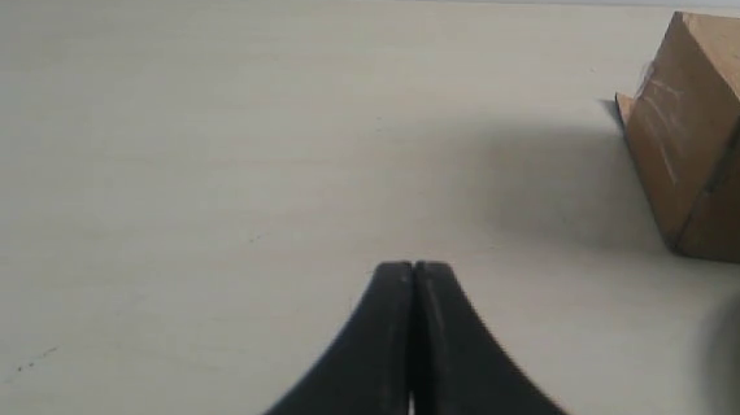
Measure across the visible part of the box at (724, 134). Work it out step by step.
Actual span ≈ 16.7 cm
Edges: (724, 17), (724, 261)
Span in pixels = 261 − 17 = 244 px
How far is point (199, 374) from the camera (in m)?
0.30
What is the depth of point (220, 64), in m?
0.55
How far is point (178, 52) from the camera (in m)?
0.55
